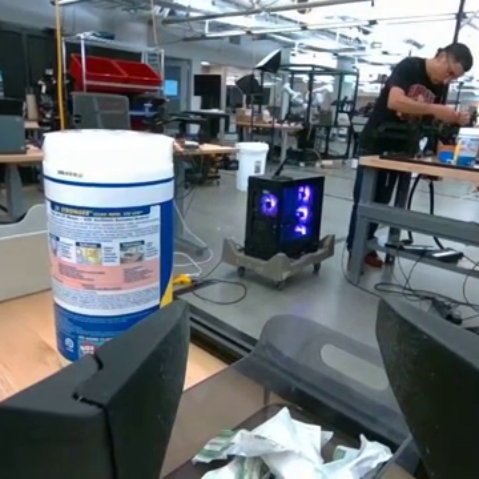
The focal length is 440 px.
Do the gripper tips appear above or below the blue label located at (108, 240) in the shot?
The gripper tips appear below the blue label located at (108, 240) in the shot.
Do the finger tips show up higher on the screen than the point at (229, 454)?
Yes.
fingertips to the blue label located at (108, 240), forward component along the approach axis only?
The forward distance from the fingertips along the gripper's pointing direction to the blue label located at (108, 240) is 9 inches.
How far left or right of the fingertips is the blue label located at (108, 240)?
To line the gripper up with the blue label located at (108, 240), it needs to move 5 inches left.
